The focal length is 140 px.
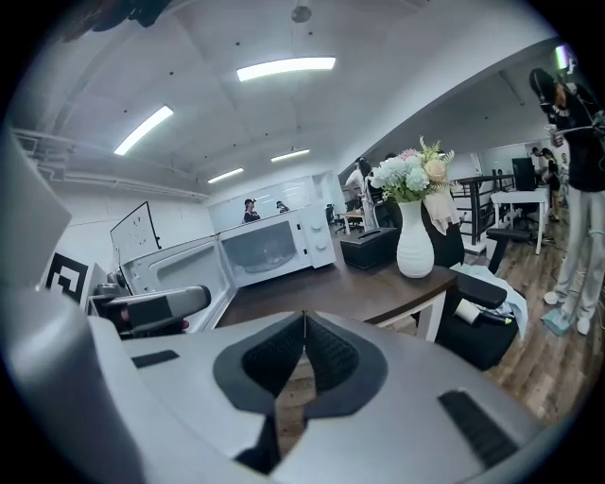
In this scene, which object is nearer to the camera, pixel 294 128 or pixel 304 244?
pixel 304 244

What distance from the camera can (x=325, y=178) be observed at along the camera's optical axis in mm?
5237

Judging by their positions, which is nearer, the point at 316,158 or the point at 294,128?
the point at 294,128

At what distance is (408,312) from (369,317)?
0.359 ft

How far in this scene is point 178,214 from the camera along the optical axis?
12.068 feet

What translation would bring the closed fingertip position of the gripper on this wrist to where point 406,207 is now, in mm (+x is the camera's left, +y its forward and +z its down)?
(-256, 202, -140)

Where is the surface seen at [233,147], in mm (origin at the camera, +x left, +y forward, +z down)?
(2408, 3889, -3112)

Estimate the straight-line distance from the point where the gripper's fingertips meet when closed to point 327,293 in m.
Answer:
0.315

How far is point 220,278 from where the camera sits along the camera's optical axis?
471 mm

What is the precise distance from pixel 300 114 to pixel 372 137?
2.091m

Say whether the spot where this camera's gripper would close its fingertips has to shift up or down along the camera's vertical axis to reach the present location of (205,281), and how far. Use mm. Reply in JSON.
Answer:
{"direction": "down", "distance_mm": 69}

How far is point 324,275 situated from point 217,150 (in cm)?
531.9

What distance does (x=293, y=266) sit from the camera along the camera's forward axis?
0.582 m

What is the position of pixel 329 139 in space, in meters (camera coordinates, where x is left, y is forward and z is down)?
(-0.865, 4.617, -3.849)

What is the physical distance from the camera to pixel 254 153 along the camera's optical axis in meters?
4.571

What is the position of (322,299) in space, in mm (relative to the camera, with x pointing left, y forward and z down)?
(-46, 379, 158)

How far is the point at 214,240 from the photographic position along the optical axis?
47.6cm

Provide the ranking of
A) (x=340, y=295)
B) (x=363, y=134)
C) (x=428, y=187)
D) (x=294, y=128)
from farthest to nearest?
(x=294, y=128) → (x=363, y=134) → (x=340, y=295) → (x=428, y=187)

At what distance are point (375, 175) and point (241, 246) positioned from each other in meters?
0.535

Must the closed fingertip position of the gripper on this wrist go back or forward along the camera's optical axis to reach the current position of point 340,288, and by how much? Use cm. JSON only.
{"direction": "forward", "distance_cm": 29.7}

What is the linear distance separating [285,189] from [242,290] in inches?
203.20

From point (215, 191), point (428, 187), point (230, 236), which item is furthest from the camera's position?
point (215, 191)

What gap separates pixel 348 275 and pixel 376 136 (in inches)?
139.17

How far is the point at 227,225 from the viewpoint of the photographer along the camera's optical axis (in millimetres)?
5222

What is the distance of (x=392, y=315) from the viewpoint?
10.38 inches

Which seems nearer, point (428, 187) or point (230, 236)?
point (428, 187)

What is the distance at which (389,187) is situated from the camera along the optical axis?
1.018ft
